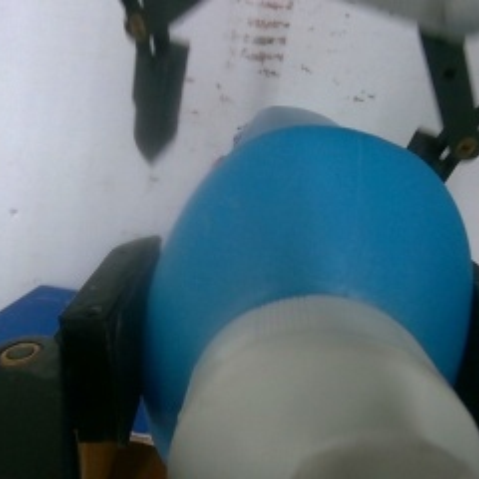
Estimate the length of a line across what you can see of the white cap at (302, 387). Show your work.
Physical size ≈ 3.2 cm
Opposite edges: (190, 387), (450, 387)
Size in pixels = 450 - 190 = 260 px
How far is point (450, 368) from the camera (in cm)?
7.6
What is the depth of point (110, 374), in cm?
7.2
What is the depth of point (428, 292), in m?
0.07
